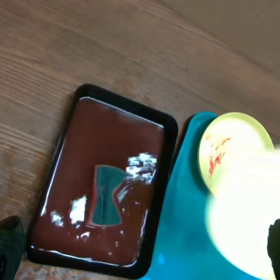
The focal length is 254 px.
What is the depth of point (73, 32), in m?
0.454
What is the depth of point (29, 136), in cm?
39.1
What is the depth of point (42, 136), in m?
0.399
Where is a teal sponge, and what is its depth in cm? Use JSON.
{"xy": [106, 203], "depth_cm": 41.2}
